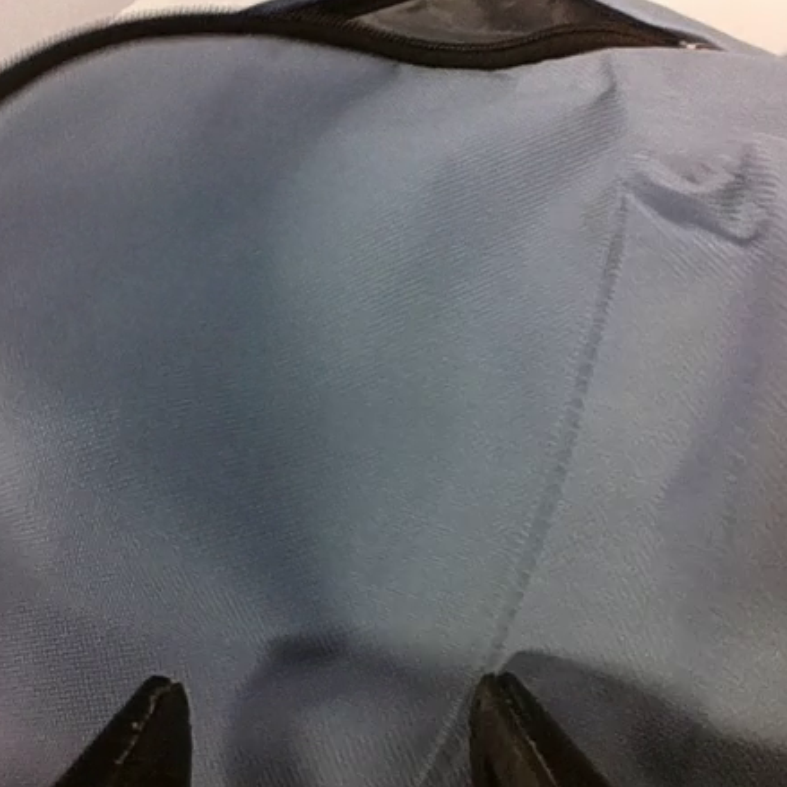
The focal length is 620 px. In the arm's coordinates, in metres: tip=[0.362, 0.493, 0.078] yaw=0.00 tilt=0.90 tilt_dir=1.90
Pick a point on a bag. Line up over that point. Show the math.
Bag: pixel (388, 368)
Going straight down, the gripper lands at: (376, 692)
Error right in the image ≈ 0.002 m
Error up in the image ≈ 0.067 m
Image right, in the arm's axes = (cos(yaw), sin(yaw)) = (cos(0.00), sin(0.00)) = (1.000, 0.000)
Image up, in the arm's axes = (-sin(yaw), cos(yaw)) = (0.000, 1.000)
Move = error right × image right + error up × image up = 0.002 × (1.000, 0.000) + 0.067 × (0.000, 1.000) = (0.002, 0.067) m
Target = tip + move = (0.362, 0.493) + (0.002, 0.067) = (0.364, 0.560) m
Length of the move = √(0.002² + 0.067²) = 0.067 m
Lined up already (within 0.02 m)? 0.067 ≥ 0.02, so no
